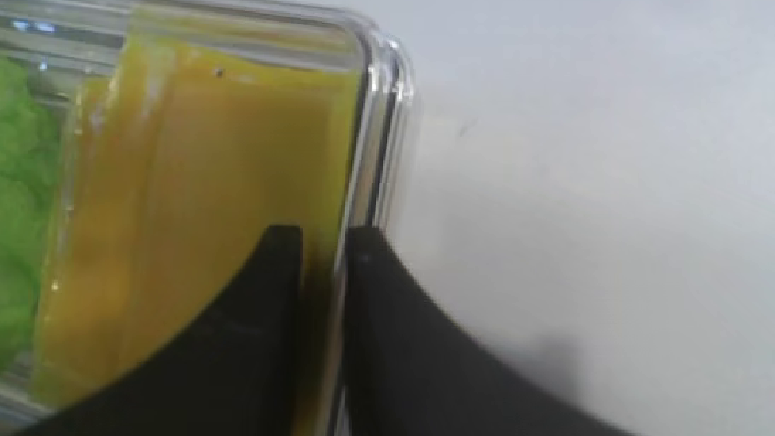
In the end effector's frame, what displacement reaches the cheese slice at 202,201 (centimeters)? Round it. Leave out the unit. Count right and down and forward as positive. Answer: -3, 0, 4
